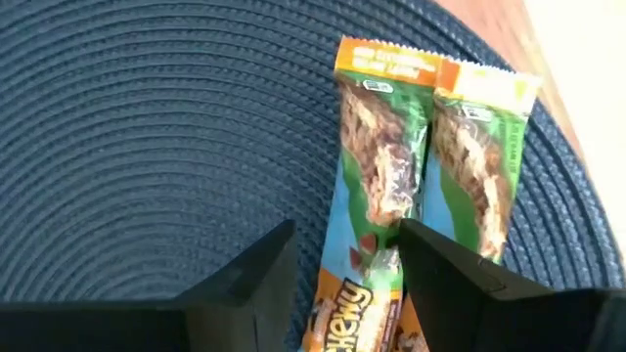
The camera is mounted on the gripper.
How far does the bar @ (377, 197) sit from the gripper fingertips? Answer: 1.5 centimeters
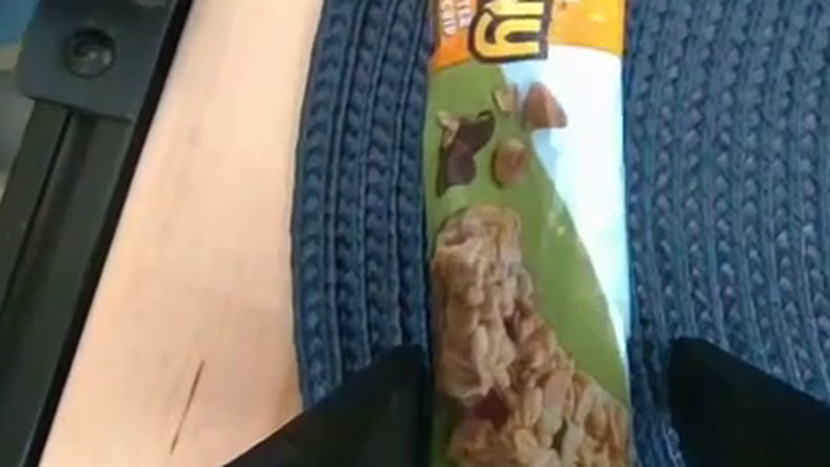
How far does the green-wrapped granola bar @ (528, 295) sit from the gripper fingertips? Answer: 2.3 centimeters
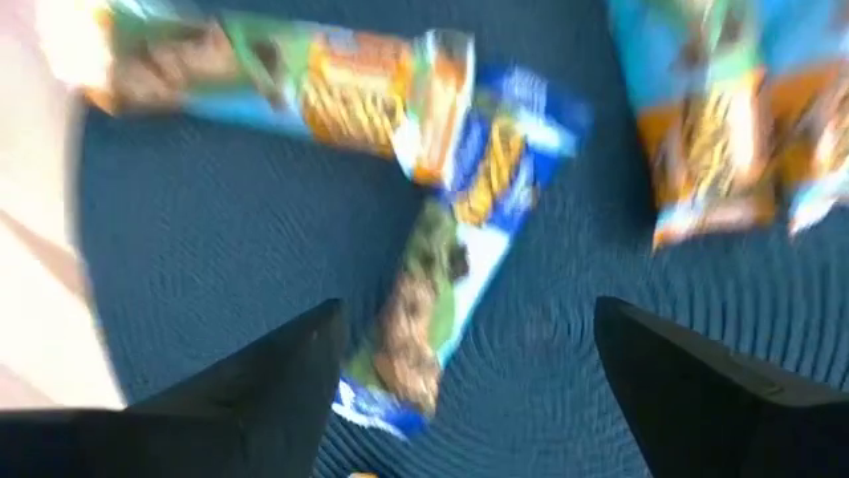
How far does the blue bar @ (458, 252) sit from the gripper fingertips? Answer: 3.4 centimeters
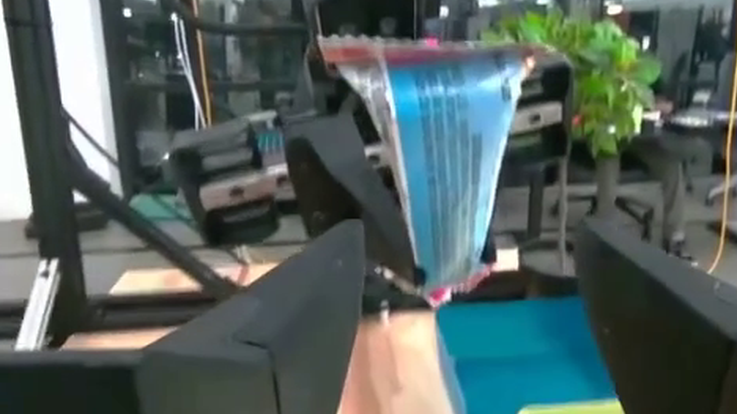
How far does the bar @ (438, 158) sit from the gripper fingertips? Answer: 2.2 centimeters
